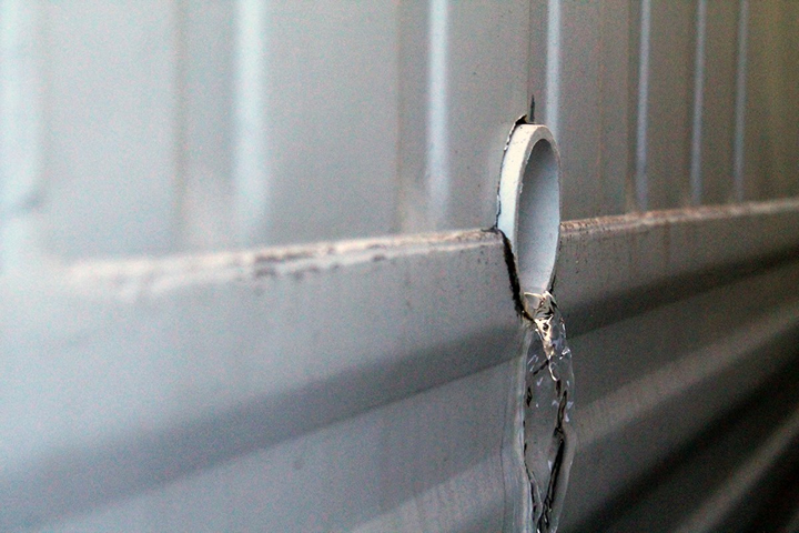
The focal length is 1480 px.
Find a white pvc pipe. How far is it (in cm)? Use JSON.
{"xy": [531, 204], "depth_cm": 48.5}
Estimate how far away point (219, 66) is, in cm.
34.6
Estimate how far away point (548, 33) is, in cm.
48.3
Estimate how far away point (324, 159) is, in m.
0.37
